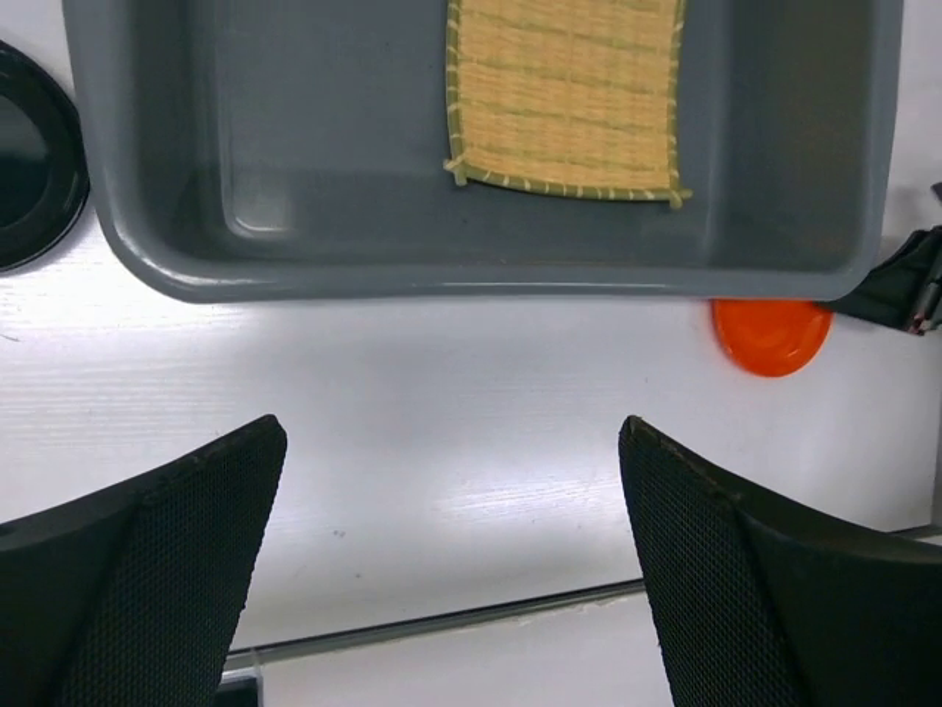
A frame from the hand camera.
Input: A puck slides from the black plate seen at (30,155) horizontally toward the right border of the image. Will it go over the image's central vertical line?
Output: yes
Input: Should the camera swing left or right to carry the black plate seen at (30,155) away from the centre of the view?
Output: right
